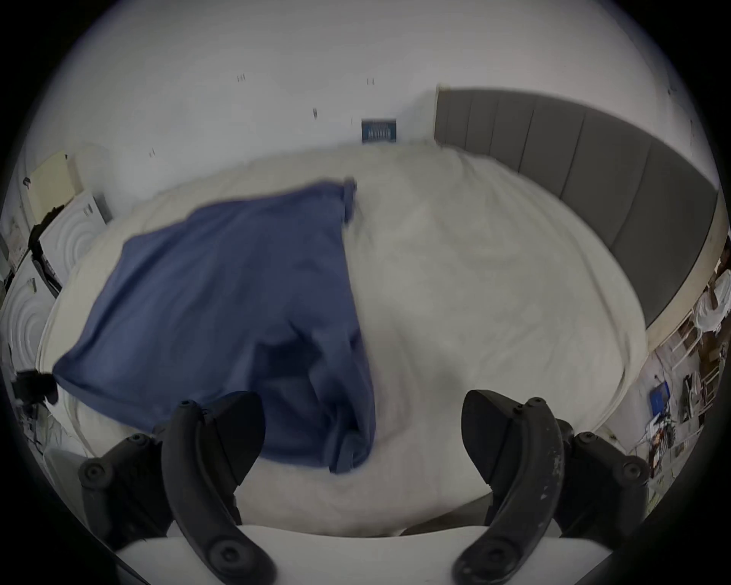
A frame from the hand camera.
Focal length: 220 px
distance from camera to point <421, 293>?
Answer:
Approx. 23.2 centimeters
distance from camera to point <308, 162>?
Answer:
Approx. 60.0 centimeters
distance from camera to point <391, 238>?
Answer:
Approx. 29.6 centimeters
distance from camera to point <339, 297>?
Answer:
Approx. 20.4 centimeters
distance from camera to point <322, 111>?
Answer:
Approx. 78.2 centimeters
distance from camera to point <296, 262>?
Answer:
Approx. 21.4 centimeters
